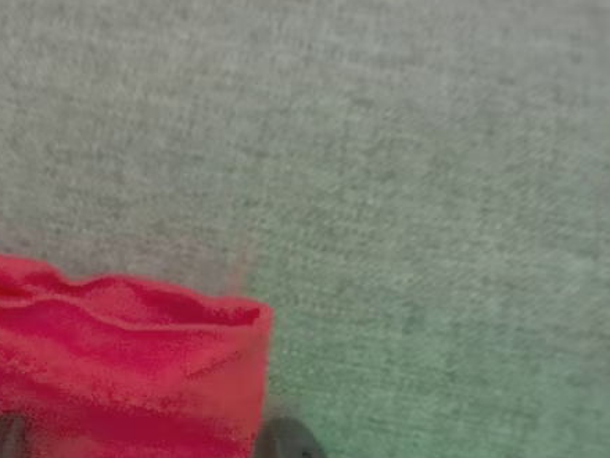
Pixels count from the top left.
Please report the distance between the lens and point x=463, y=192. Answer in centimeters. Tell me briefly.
The range from the camera to point x=463, y=192 is 13.7 centimeters.
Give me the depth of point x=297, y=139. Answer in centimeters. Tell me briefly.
The image puts point x=297, y=139 at a depth of 13.4 centimeters.
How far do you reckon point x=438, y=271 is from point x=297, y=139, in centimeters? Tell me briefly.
Going straight from point x=438, y=271 to point x=297, y=139 covers 3.5 centimeters.
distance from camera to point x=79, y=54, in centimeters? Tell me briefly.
From the lens, point x=79, y=54 is about 13.1 centimeters away.
